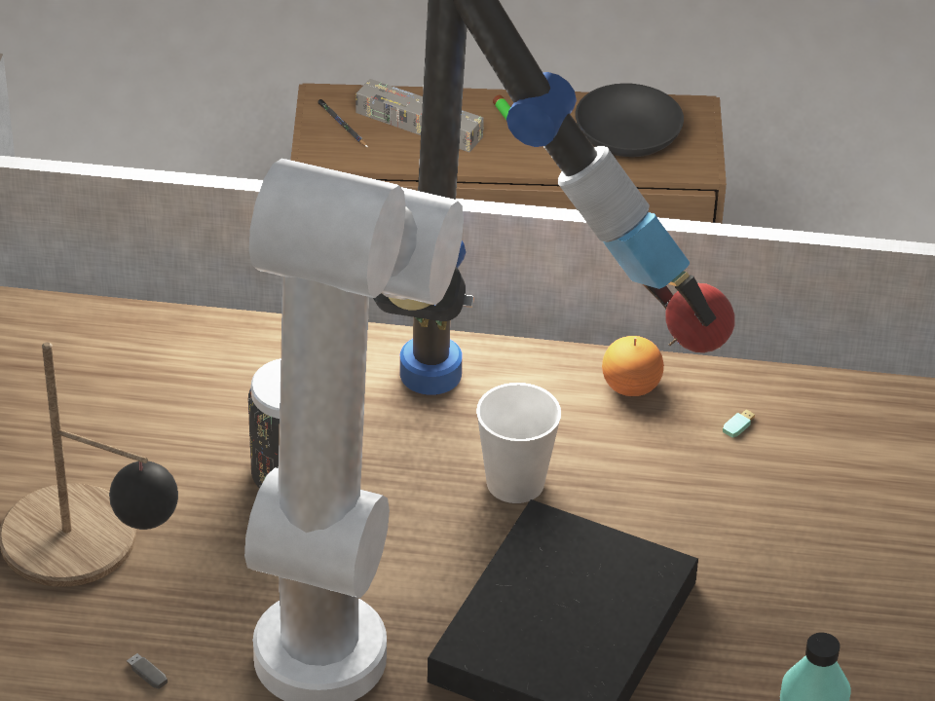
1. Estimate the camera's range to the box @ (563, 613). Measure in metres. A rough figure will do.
2.7
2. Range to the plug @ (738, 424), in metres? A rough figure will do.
3.0
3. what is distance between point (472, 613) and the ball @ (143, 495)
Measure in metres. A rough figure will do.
0.3
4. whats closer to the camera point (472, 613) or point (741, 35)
point (472, 613)
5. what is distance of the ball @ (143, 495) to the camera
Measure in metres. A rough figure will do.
2.6
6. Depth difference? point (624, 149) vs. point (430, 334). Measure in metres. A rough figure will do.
0.9
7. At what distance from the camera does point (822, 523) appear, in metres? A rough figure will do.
2.9
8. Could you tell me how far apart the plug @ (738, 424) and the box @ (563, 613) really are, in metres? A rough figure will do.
0.4
